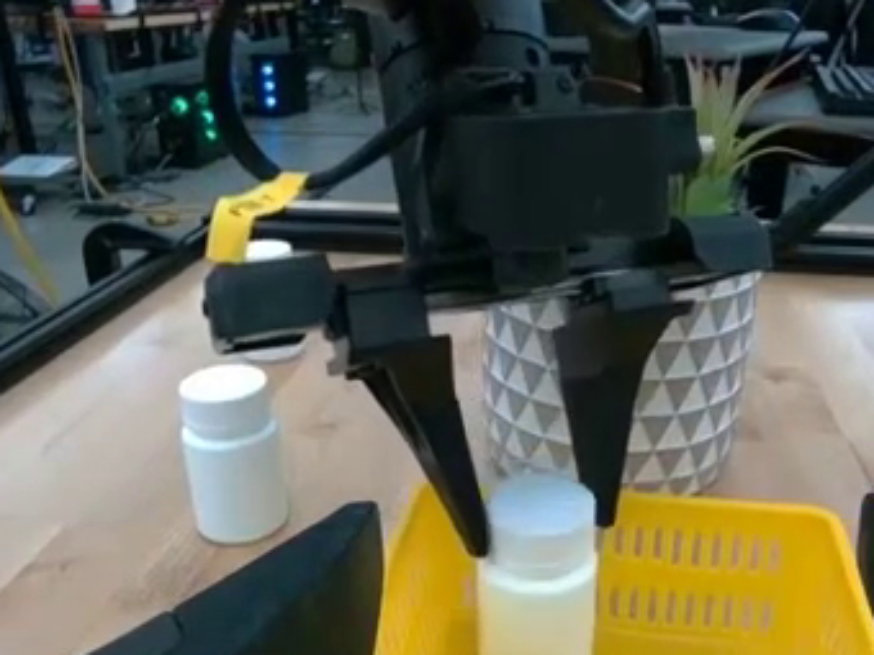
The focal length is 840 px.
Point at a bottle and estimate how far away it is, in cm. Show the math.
Location: (541, 566)
Opposite edges: (479, 585), (595, 591)
Span in the image = sqrt((595 - 479)^2 + (591 - 585)^2) = 116 px
Real span ≈ 3.7 cm
Depth = focal length * real span / span in the image = 840 * 3.7 / 116 = 26.8 cm
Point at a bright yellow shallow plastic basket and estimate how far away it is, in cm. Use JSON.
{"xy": [751, 622], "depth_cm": 30.8}
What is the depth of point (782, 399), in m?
0.495
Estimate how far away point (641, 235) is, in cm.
21.7
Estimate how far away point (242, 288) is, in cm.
21.5
